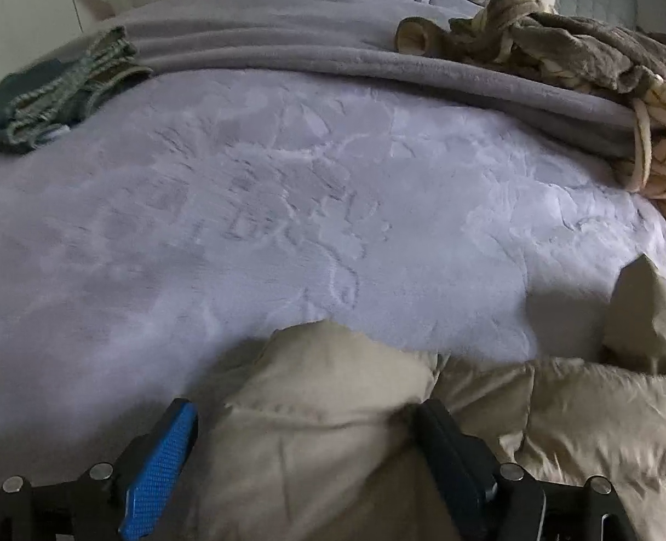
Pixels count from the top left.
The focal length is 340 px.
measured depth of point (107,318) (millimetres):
133
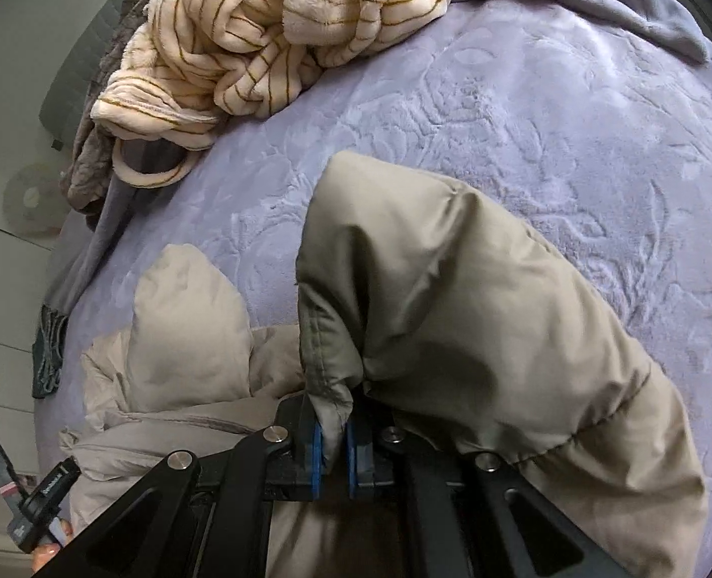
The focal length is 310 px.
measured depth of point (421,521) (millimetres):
49
